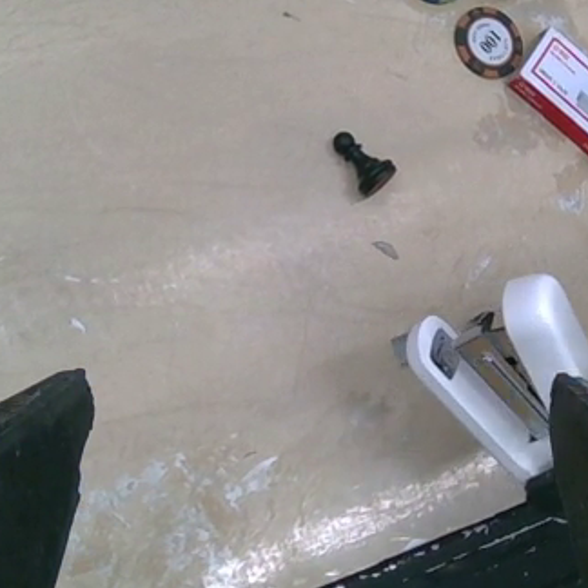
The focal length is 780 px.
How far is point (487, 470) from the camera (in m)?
0.387
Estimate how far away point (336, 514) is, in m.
0.358
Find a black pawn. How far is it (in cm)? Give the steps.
Pixel: (374, 171)
Edge pixels: (335, 136), (384, 185)
Size in the image = √((384 - 335)² + (185 - 136)²) = 69 px
Actual size ≈ 3.4 cm
Depth = focal length × actual size / size in the image = 780 × 3.4 / 69 = 38.4 cm
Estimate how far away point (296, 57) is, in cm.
38.3
